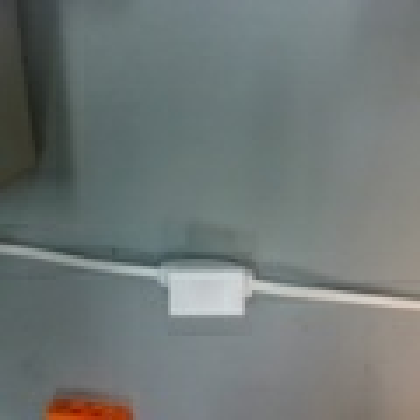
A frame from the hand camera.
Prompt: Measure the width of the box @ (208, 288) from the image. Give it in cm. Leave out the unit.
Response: 3.3

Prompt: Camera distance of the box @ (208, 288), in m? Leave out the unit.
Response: 0.309

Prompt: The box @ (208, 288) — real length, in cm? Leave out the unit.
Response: 4.7

